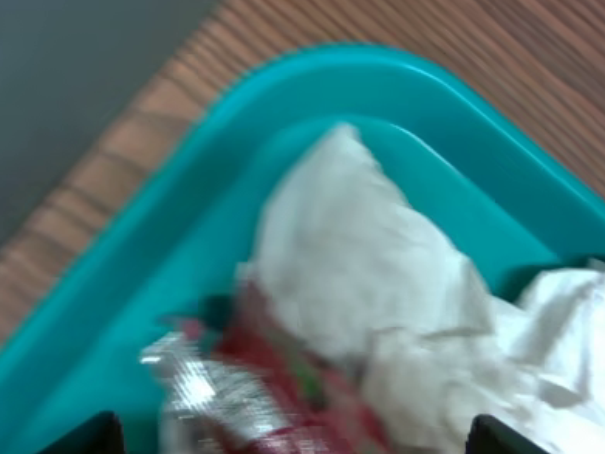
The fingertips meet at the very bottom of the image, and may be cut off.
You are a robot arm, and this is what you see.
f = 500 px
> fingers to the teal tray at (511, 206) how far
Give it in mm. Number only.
97
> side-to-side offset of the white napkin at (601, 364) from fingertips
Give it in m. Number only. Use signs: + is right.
+0.079
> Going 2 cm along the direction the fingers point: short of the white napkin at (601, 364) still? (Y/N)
Y
